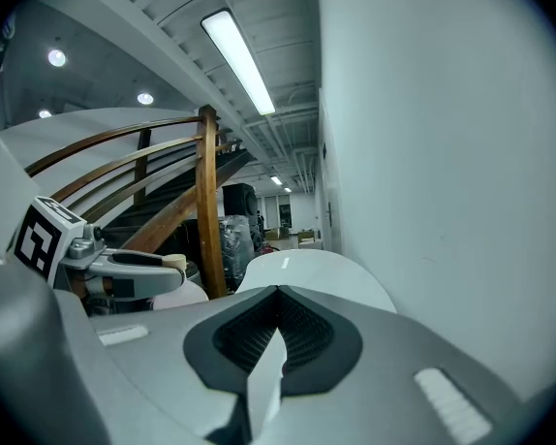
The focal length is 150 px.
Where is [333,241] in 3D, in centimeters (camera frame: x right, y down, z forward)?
(66.2, 23.3, 169.6)

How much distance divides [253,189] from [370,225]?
2.473 meters

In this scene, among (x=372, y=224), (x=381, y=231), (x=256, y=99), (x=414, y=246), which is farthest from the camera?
(x=256, y=99)

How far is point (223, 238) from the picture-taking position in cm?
168.0

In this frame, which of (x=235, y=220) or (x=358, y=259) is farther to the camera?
(x=235, y=220)

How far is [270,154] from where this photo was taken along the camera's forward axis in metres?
2.853

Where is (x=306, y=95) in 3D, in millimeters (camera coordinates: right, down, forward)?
(334, -1497, 1408)

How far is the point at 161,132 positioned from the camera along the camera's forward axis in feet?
6.130

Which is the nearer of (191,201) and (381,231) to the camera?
(381,231)

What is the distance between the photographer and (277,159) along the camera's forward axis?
290.7 centimetres

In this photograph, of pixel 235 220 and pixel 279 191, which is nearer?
pixel 235 220

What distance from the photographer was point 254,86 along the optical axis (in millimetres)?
985

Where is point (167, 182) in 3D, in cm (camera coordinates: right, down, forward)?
(-180.0, -63.4, 204.3)

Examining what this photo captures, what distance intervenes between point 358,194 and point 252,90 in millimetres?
1251

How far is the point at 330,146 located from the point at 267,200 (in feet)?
9.988

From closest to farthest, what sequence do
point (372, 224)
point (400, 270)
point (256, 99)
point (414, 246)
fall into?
point (414, 246), point (400, 270), point (372, 224), point (256, 99)

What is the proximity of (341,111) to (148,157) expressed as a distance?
2.575 meters

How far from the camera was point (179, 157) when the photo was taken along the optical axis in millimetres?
2314

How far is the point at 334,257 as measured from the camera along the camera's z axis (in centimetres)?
77.6

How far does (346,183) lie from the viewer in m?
0.832

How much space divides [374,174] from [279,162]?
2.786 meters

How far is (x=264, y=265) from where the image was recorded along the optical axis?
794 mm

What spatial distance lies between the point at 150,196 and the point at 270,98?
74.26 inches
